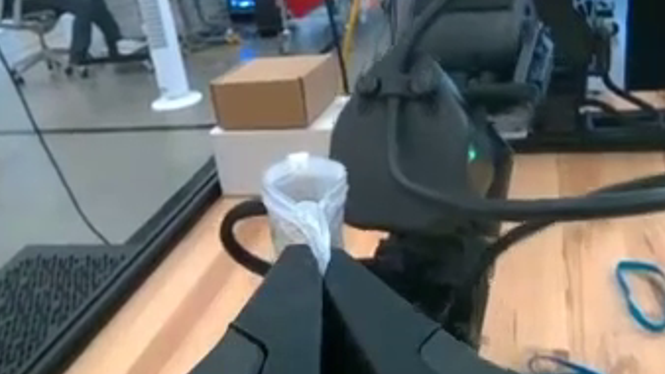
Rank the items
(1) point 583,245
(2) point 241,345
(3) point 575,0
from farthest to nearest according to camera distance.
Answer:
1. (3) point 575,0
2. (1) point 583,245
3. (2) point 241,345

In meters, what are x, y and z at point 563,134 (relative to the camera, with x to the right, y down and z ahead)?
(0.246, -0.057, 0.716)

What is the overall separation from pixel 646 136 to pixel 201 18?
3.81 metres

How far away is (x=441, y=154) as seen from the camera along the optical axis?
26.2cm

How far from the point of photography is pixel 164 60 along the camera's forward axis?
3416mm

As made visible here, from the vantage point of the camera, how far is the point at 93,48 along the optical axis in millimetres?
4384

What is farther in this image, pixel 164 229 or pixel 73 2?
pixel 73 2

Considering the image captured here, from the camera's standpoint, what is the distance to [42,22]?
418.8cm

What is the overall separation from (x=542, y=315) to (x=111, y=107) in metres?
3.64

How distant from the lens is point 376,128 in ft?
0.89

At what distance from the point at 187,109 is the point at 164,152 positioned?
56.3 centimetres

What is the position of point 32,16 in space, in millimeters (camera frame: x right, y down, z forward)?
(-2079, -1179, 4174)

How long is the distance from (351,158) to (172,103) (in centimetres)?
342.2

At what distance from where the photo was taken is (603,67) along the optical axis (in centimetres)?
69.6

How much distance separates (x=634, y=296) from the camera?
490mm

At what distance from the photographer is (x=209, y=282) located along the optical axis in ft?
1.88

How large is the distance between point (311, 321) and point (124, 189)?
9.170 ft

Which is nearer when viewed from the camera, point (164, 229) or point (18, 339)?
point (164, 229)

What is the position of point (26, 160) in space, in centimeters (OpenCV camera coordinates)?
(-162.4, -14.0, 321.7)

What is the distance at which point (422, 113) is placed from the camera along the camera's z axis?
0.874 ft

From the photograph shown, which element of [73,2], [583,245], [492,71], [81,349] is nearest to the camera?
[492,71]

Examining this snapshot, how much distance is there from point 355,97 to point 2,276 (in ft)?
2.79

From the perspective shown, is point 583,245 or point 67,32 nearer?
point 583,245
